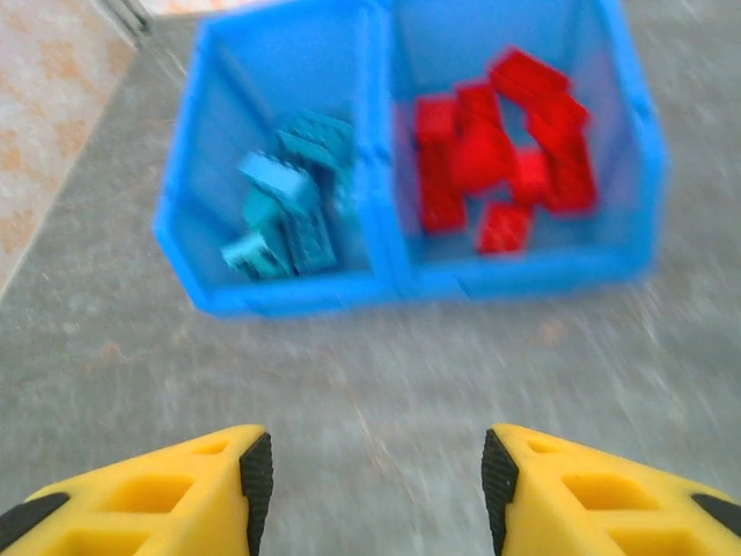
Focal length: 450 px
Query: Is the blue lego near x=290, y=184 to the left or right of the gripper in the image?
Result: left
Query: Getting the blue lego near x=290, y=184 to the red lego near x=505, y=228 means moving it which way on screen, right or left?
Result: right
